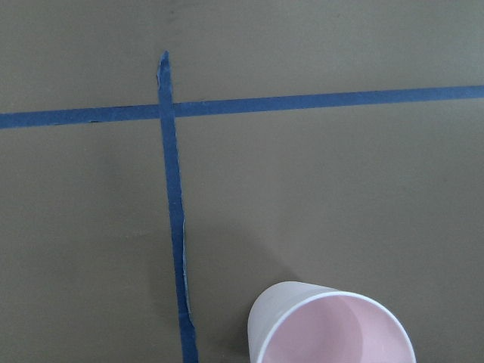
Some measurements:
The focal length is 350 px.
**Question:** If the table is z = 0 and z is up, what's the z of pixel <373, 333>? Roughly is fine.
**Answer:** roughly 2 inches

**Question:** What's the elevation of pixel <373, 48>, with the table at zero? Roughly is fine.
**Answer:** roughly 0 inches

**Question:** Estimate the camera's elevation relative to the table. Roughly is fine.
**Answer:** roughly 10 inches

